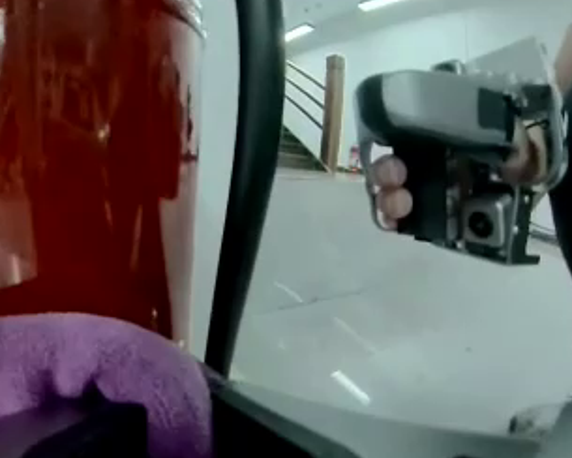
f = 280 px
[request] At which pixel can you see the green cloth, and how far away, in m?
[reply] green cloth not found
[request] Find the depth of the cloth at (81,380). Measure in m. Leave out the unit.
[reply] 0.062
